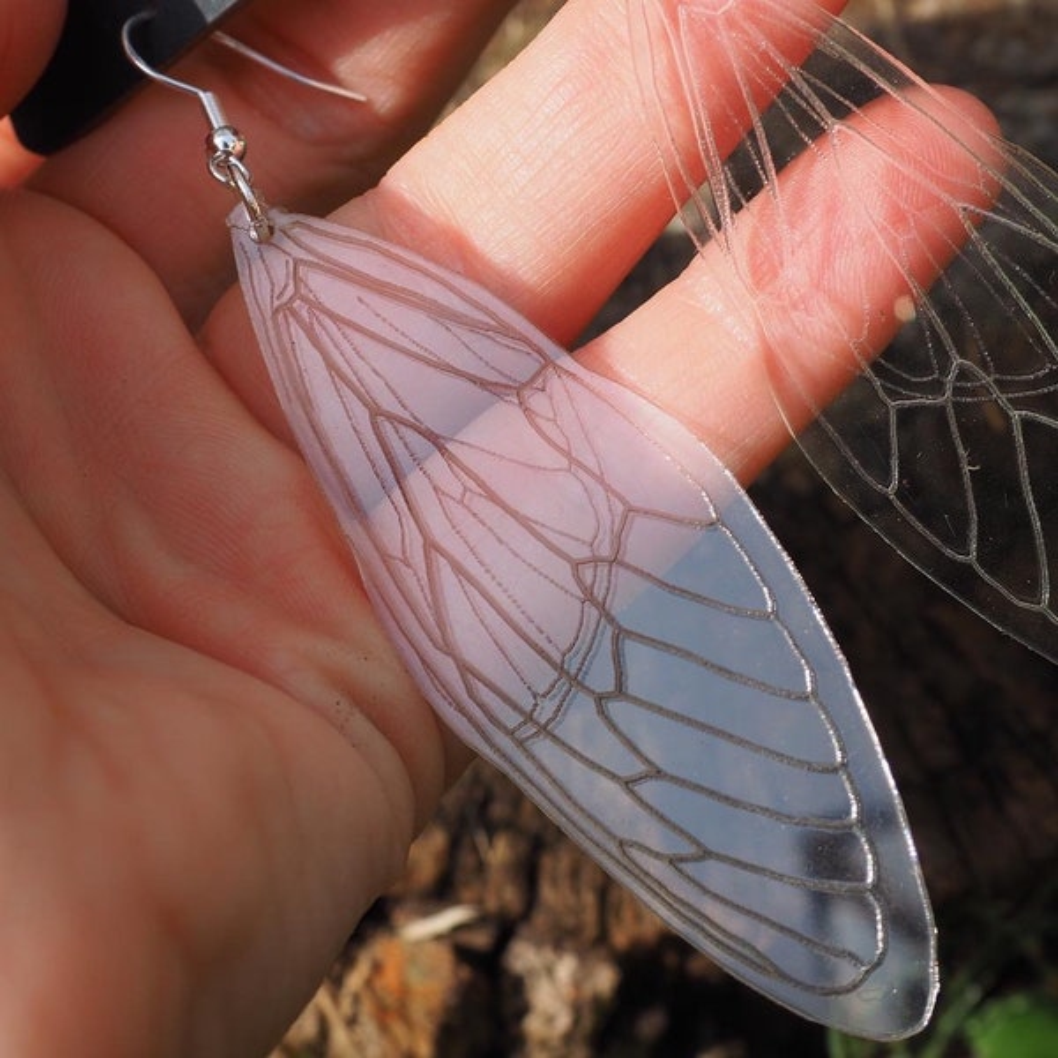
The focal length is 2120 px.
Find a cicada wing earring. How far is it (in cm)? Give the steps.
Location: (600, 612)
Opposite edges: (219, 140), (924, 1014)
Size in the image = sqrt((924 - 219)**2 + (1014 - 140)**2) = 1123 px
Real size ~ 7.7 cm
Depth = focal length * real size / size in the image = 2120 * 7.7 / 1123 = 14.5 cm
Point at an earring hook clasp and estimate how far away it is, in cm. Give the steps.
Location: (219, 124)
Opposite edges: (152, 11), (272, 233)
Size in the image = sqrt((272 - 152)**2 + (233 - 11)**2) = 252 px
Real size ~ 1.9 cm
Depth = focal length * real size / size in the image = 2120 * 1.9 / 252 = 16.0 cm
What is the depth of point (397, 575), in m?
0.147
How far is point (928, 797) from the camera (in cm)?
17.4
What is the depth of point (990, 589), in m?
0.154
